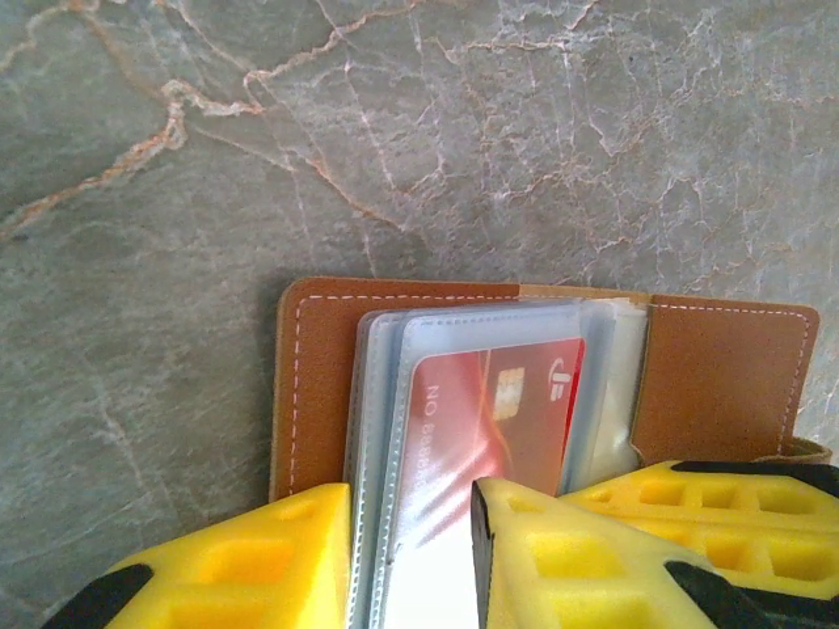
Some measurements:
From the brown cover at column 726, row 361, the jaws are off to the left as seen in the photo.
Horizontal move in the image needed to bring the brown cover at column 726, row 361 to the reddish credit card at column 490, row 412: left.
